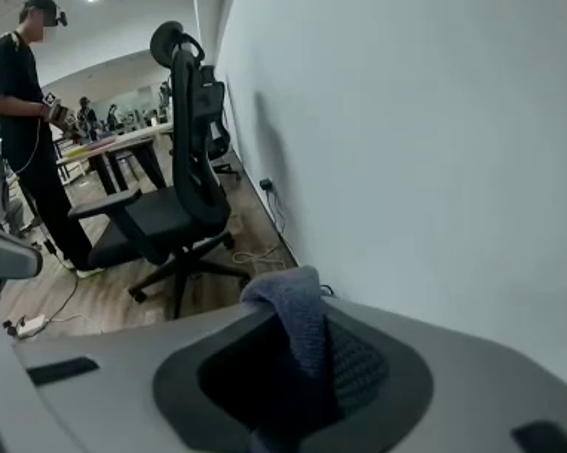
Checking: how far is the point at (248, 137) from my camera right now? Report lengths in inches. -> It's about 55.7 inches away.
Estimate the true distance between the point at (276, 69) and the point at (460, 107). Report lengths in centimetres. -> Straight line: 56.4 centimetres.
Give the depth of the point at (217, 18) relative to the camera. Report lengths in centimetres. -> Close to 123.4 centimetres.
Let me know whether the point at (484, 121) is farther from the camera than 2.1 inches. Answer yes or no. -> yes
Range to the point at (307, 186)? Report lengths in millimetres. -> Estimated at 618 millimetres.
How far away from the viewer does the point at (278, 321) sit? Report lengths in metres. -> I'd estimate 0.096 metres.
